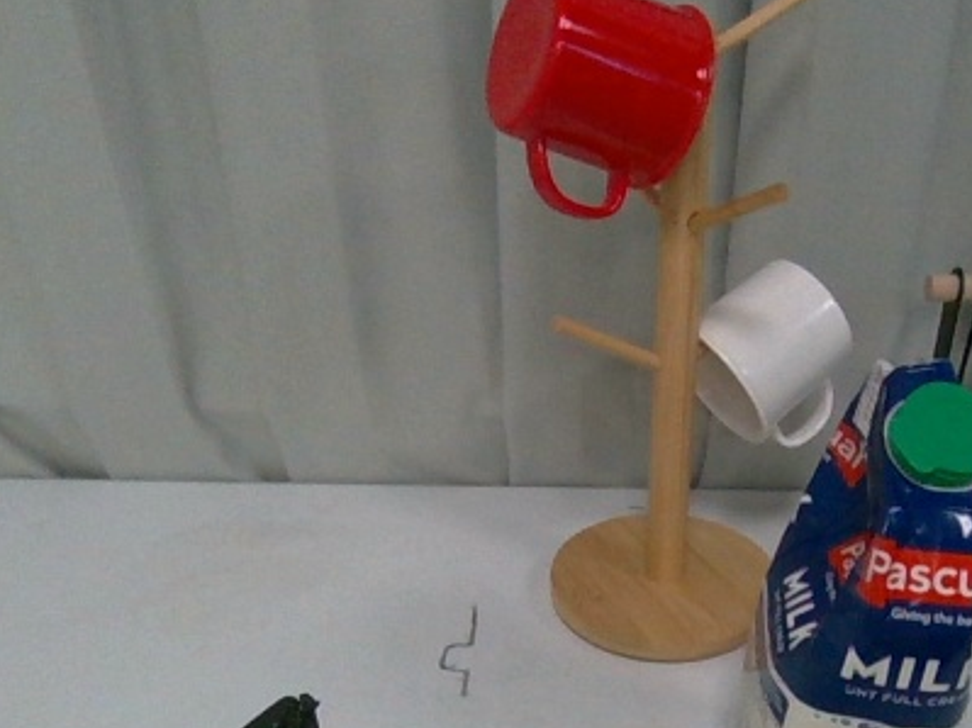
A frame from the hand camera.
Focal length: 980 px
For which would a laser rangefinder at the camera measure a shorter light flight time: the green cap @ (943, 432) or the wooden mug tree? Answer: the green cap
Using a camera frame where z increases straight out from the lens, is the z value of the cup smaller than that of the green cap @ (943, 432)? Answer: no
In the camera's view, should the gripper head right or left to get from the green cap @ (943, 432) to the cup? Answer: left
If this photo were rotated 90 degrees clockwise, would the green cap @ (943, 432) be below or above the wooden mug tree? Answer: below
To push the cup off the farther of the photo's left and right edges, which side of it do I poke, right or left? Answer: right
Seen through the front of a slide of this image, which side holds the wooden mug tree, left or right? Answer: right
